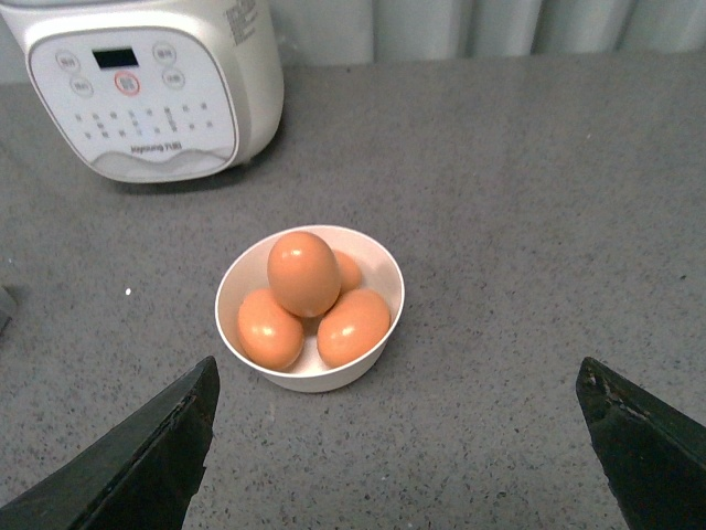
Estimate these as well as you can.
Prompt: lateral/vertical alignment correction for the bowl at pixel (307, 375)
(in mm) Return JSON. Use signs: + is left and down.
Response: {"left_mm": 34, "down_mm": 102}

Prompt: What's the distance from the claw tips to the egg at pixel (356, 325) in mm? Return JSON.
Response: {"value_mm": 163}

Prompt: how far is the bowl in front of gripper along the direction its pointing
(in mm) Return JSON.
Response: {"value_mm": 105}

